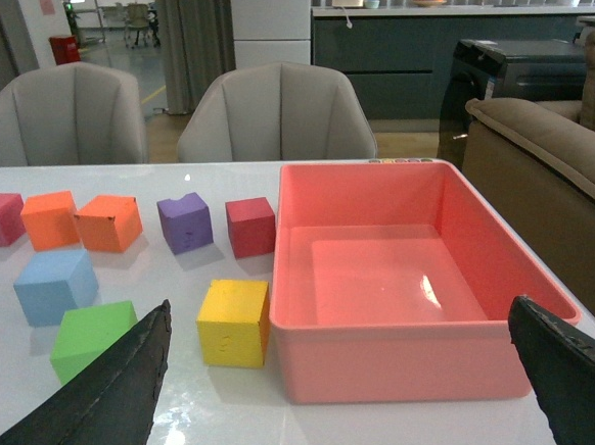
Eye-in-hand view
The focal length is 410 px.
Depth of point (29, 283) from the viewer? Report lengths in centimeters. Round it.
42 cm
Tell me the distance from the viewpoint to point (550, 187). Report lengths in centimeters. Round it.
117 cm
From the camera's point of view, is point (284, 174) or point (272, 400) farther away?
Point (284, 174)
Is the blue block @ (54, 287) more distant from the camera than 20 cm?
Yes
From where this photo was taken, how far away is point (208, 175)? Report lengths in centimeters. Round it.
82 cm
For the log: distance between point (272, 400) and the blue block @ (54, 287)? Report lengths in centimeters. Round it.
26 cm
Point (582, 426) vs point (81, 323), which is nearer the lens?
Point (582, 426)
